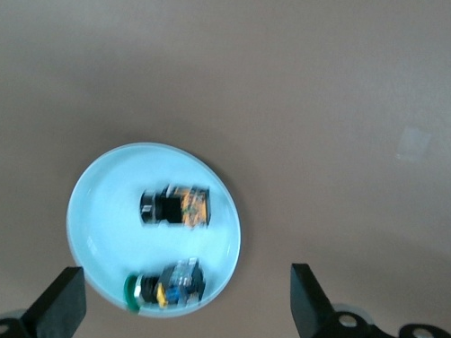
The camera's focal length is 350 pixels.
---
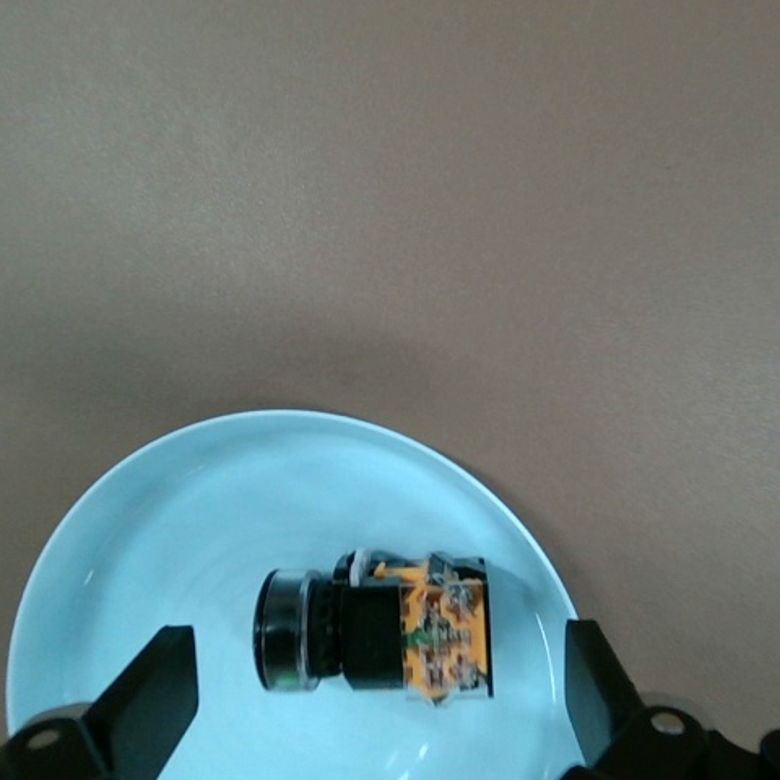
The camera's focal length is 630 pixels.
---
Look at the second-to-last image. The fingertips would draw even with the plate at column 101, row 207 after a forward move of 0.212 meters.
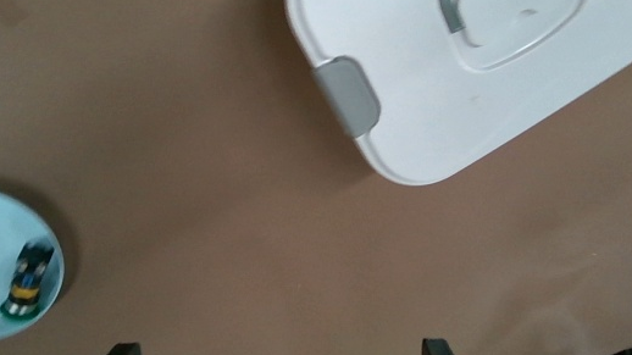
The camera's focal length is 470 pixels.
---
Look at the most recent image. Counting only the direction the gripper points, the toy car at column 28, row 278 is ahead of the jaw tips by 0.315 meters.
